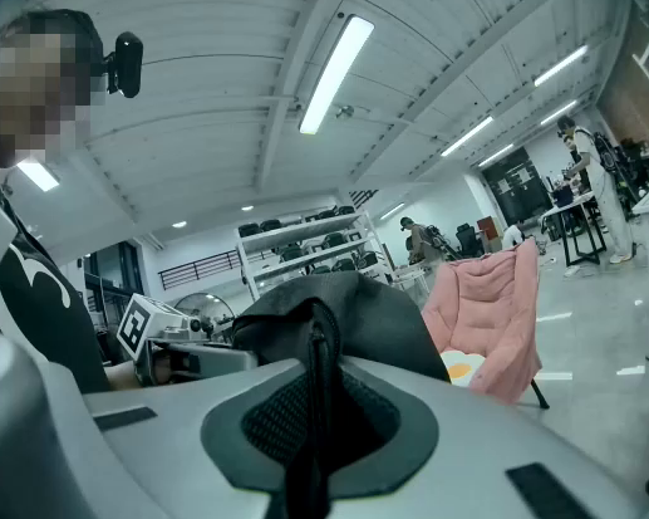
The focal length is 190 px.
Input: nearer the camera? the spot at pixel (380, 179) or the flower cushion seen at (462, 371)
[A] the spot at pixel (380, 179)
[B] the flower cushion seen at (462, 371)
Output: B
Input: Which sits in front relative to the camera, the spot at pixel (491, 172) or the spot at pixel (237, 106)?
[A] the spot at pixel (491, 172)
[B] the spot at pixel (237, 106)
Output: B
Input: The spot at pixel (260, 233) closer than 4.1 metres to the lens?
[A] No
[B] Yes
Output: B
Input: what depth is the spot at pixel (441, 147) at
[A] 3.75 metres
[B] 2.35 metres
[C] 5.97 metres
Output: A
